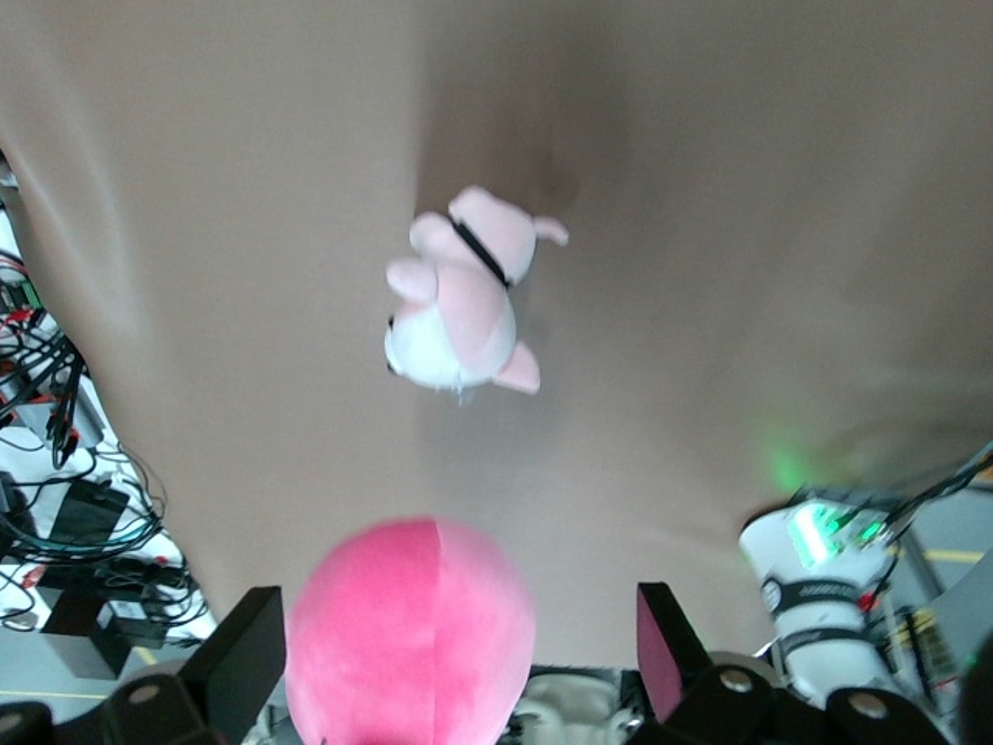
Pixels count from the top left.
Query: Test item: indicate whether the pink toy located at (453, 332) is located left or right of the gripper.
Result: Left
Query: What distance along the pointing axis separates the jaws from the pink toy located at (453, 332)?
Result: 12.9 in
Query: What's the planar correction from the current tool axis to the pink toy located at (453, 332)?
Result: 0.9 in to the left, then 2.2 in up
